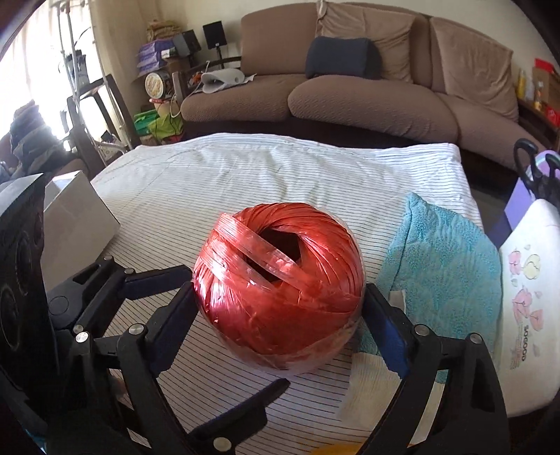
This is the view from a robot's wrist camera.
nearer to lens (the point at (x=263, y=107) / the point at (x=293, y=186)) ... The point at (x=293, y=186).
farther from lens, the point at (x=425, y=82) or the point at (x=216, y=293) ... The point at (x=425, y=82).
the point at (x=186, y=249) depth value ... 227 millimetres.
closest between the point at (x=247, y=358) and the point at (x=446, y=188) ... The point at (x=247, y=358).
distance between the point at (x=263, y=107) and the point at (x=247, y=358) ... 854 millimetres.
